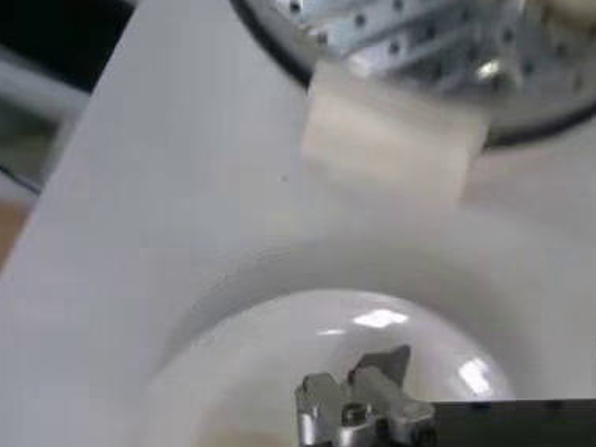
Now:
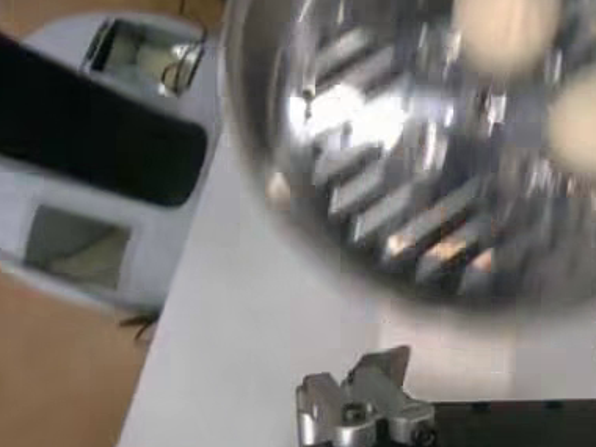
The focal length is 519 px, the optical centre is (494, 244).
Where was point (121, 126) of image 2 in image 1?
out of view
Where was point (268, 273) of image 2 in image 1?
[203, 107]
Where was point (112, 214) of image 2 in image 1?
[44, 97]
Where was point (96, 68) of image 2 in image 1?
out of view
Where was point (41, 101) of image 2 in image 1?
out of view
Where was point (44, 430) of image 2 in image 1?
out of view
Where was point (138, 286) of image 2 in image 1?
hidden
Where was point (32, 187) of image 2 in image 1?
out of view
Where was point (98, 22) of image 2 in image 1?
out of view
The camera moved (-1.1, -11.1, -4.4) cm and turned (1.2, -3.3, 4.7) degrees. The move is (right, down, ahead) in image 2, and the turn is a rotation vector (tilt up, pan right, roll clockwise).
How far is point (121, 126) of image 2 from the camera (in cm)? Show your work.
In image 1: out of view, so can't triangulate
Depth ≈ 85.9 cm
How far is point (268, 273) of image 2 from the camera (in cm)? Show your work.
In image 1: (203, 107)
Lens distortion: small
With the camera's turn undone = (203, 107) rotated by (-1.2, 3.3, -4.7) degrees = (233, 145)
Parallax in y = 145 - 273 = -128 px
Pixels from centre = 145 - 244 = -99 px
Depth = (focal length × move down - pixels from centre × move ahead) / parallax = (519 × (-11.1) - (-99) × (-4.4)) / (-128) = (-5760.9 - 435.6) / (-128) = -6196.5 / (-128) = 48.4 cm
